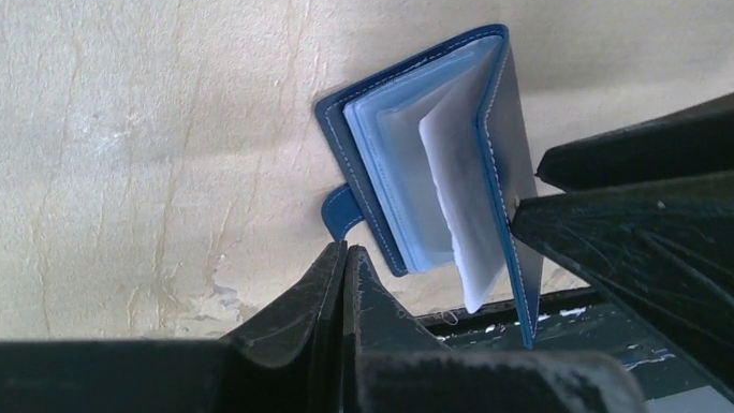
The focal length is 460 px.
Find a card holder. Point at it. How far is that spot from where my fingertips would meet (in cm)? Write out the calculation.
Where the fingertips would meet: pixel (347, 252), depth: about 14.8 cm
Card holder: pixel (420, 191), depth: about 20.4 cm
Ahead = object depth - fingertip depth = 20.4 - 14.8 = 5.6 cm
Right of the fingertips: about 2.9 cm
Down from the fingertips: about -1.8 cm
Distance = sqrt(ahead^2 + right^2 + down^2) = sqrt(5.6^2 + 2.9^2 + (-1.8)^2) = 6.6 cm
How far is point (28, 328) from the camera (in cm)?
19.9
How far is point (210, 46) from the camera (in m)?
0.17
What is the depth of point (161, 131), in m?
0.17
